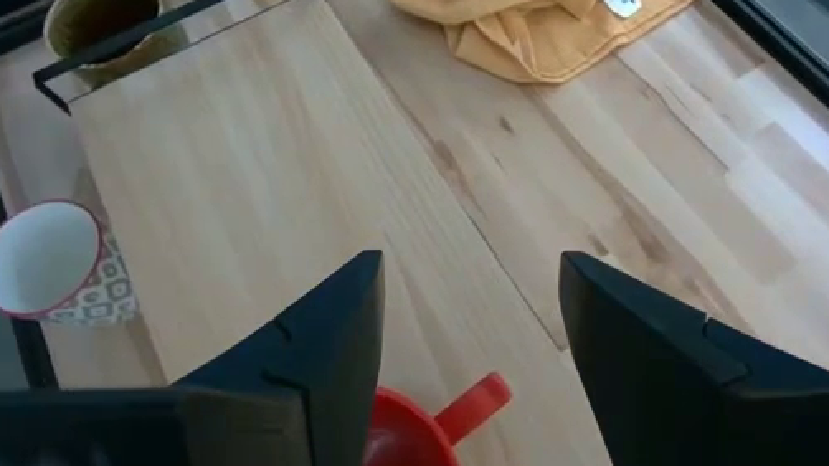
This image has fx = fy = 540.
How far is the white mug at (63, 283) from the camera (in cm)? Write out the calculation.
Actual size ≈ 9.9 cm
Opposite edges: (5, 222), (102, 323)
Size in the image = √((102 − 5)² + (323 − 222)²) = 140 px
Depth = focal length × actual size / size in the image = 540 × 9.9 / 140 = 38.2 cm
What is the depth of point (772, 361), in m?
0.064
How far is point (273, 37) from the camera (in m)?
0.395
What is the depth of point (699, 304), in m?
0.452
